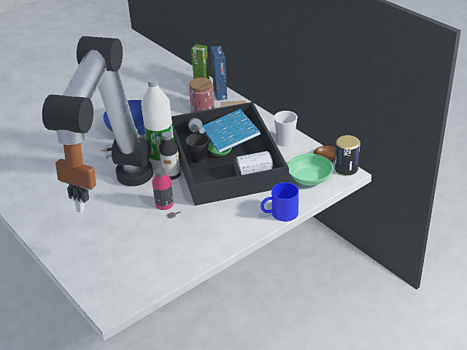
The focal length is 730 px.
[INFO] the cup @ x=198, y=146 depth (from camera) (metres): 2.33
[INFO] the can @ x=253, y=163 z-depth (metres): 2.26
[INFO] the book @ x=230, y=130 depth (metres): 2.35
